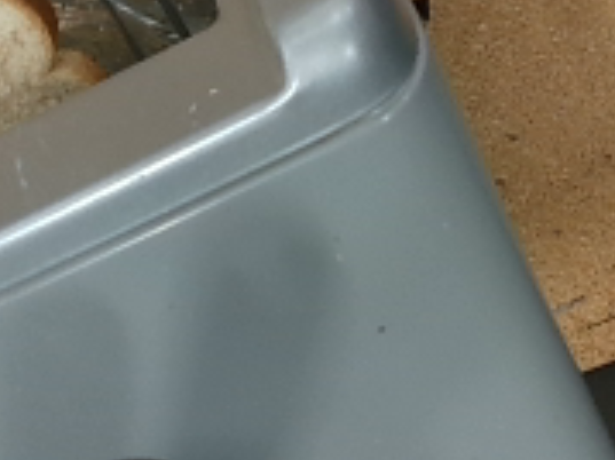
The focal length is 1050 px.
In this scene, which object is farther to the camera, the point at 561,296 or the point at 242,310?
the point at 561,296

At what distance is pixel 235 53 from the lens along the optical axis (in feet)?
0.55

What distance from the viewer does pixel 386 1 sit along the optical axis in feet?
0.54

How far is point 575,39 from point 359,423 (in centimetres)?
28.0

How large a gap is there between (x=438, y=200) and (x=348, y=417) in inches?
1.89

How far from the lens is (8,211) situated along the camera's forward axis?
17.1 centimetres

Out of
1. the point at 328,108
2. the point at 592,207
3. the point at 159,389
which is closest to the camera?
the point at 328,108

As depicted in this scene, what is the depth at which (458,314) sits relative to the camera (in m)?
0.19

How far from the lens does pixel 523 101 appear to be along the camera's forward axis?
0.45 metres

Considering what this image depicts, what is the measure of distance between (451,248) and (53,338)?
2.72 inches

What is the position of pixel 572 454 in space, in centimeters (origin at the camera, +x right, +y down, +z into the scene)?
(5.3, 4.5, 21.2)

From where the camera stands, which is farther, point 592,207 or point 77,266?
point 592,207

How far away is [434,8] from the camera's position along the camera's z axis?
41.9cm

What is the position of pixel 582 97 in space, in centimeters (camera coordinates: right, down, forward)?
(11.7, -5.6, 44.6)

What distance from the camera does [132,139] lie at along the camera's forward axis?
0.551ft

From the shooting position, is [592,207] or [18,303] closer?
[18,303]

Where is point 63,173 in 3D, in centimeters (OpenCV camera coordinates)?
(-3.9, -0.9, 17.0)

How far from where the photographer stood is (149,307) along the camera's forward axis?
177mm

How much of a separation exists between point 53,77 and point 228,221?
0.351 ft

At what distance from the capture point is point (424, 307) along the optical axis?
18.4 cm

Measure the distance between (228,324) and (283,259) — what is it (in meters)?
0.02

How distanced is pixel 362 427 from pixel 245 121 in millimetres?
68

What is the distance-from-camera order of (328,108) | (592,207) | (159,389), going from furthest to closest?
(592,207)
(159,389)
(328,108)
